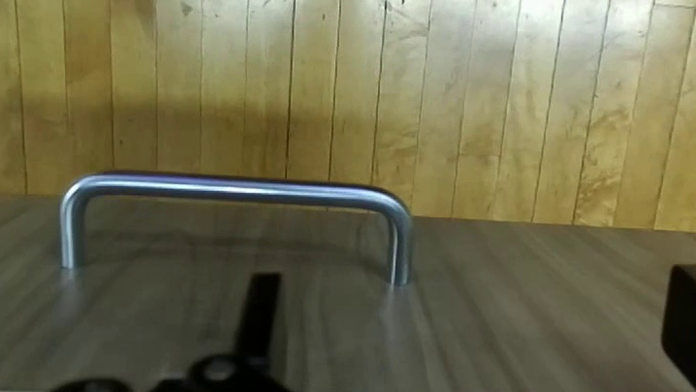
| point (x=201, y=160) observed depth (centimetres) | 95.4 |
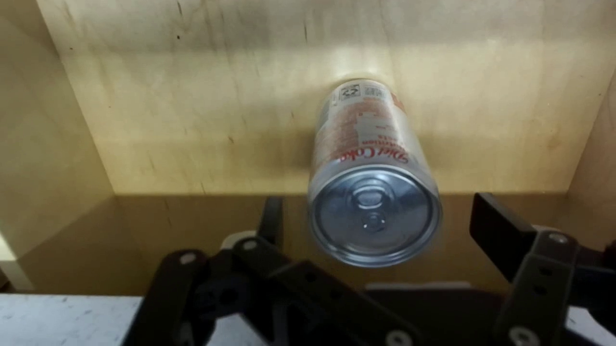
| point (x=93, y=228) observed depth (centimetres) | 25.5 |
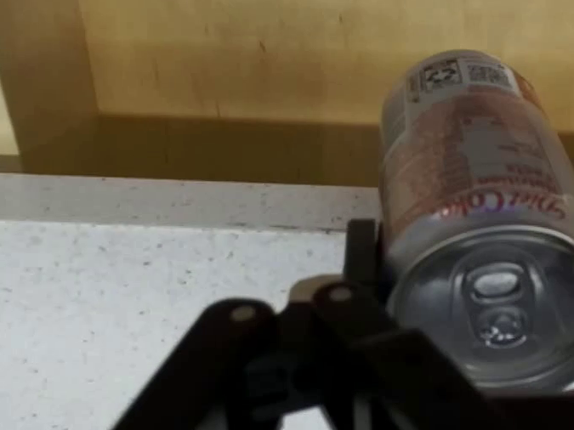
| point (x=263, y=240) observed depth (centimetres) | 24.7 |
